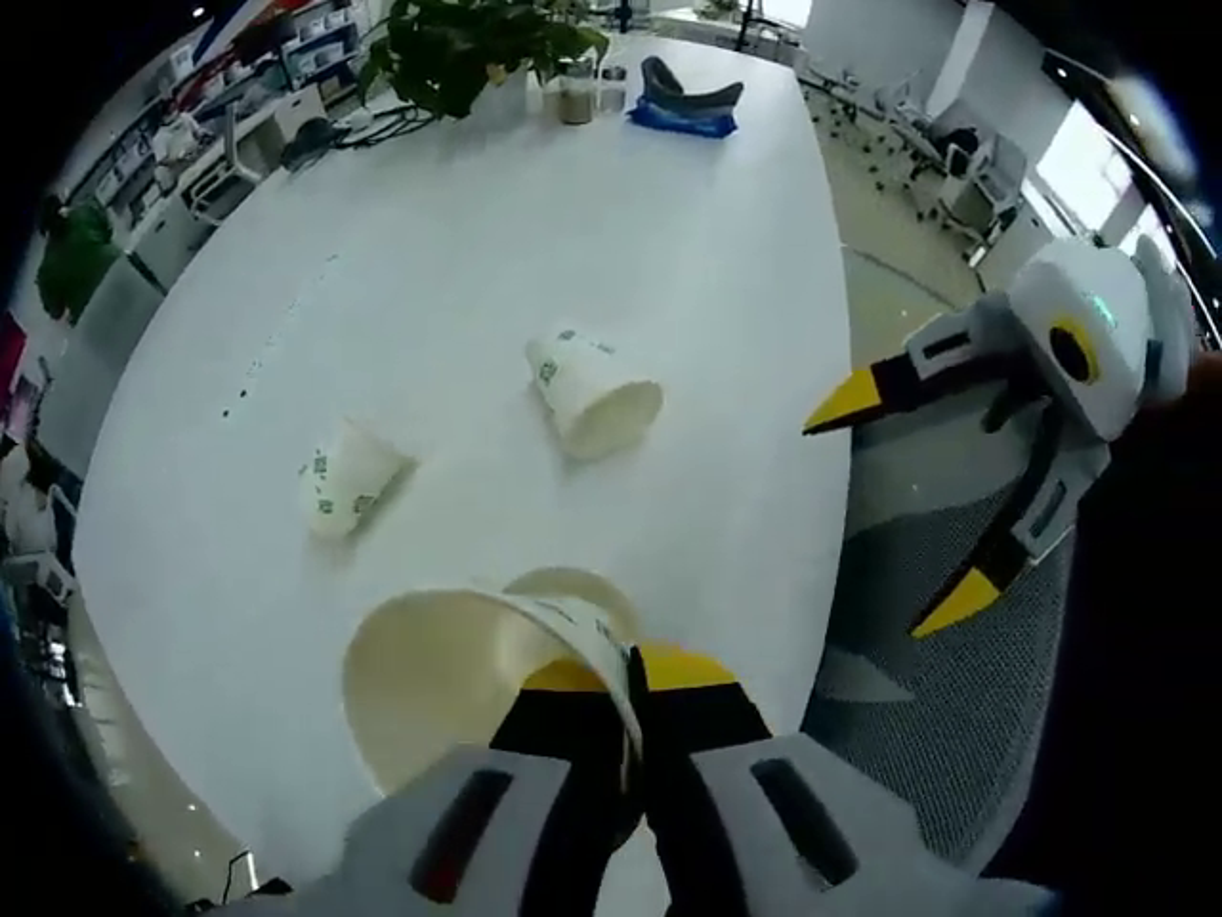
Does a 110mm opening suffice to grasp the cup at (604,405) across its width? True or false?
true

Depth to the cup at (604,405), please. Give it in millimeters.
236mm

